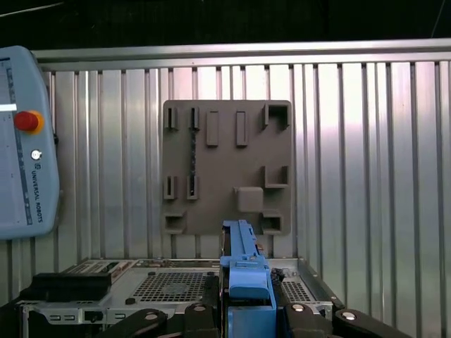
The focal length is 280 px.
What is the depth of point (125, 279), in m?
0.36
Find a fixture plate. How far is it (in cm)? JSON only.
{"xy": [225, 165], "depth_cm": 44.4}
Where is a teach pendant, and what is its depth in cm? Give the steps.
Pixel: (20, 141)
Opposite edges: (29, 51), (29, 236)
Span in pixels = 236 - 51 = 185 px
Actual span: about 28.5 cm
Distance = focal length * actual span / span in pixels = 280 * 28.5 / 185 = 43.1 cm
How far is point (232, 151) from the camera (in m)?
0.44
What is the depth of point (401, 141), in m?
0.45
